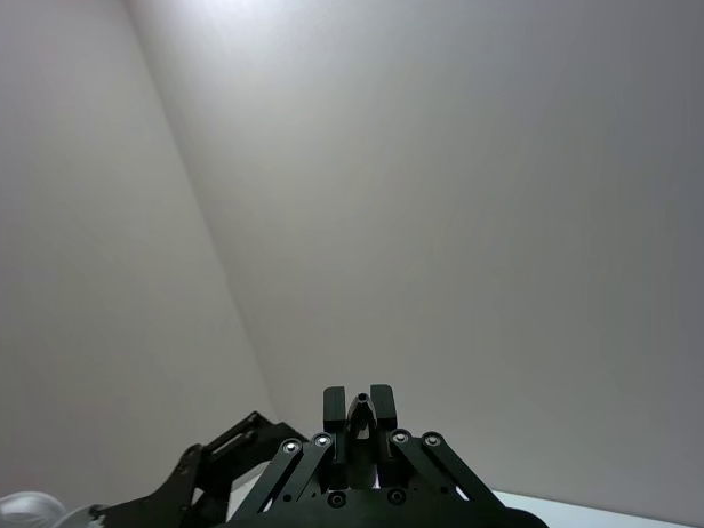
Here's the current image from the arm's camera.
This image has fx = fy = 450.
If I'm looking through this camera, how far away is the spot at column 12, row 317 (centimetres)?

approximately 61 cm

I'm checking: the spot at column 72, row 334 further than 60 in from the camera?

no

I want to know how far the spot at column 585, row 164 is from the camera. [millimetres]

approximately 409 mm

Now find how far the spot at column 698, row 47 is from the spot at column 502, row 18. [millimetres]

approximately 163 mm

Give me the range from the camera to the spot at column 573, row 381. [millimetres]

approximately 478 mm

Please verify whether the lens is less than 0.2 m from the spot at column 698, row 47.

no

